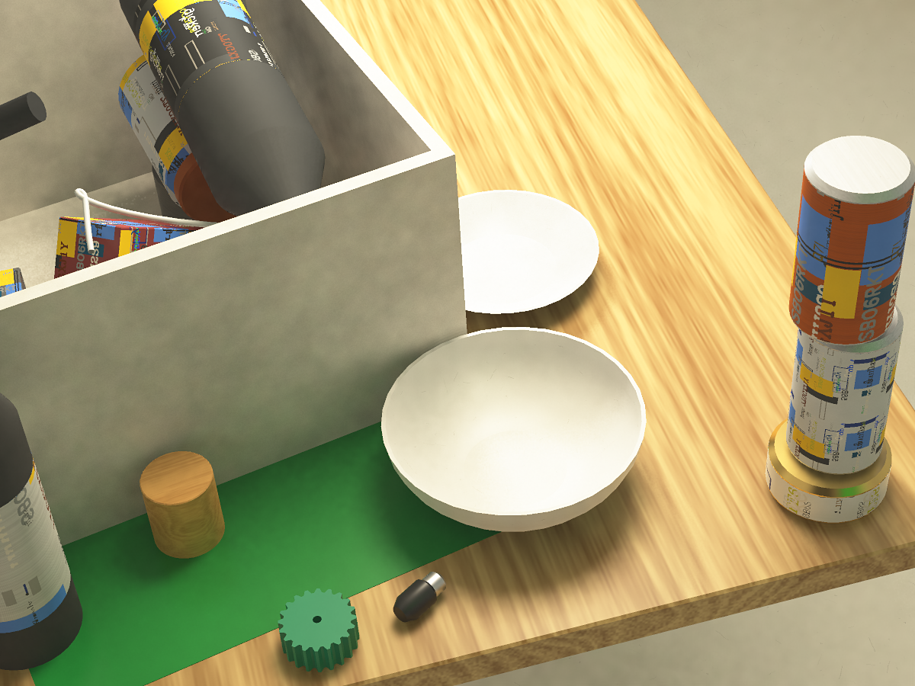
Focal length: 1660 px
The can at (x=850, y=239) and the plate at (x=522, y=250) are 43.0cm apart.
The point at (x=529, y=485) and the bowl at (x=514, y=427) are 5.8cm apart.
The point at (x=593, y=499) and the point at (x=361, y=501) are 17.8cm apart.
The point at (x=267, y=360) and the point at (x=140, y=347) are 9.8cm apart.
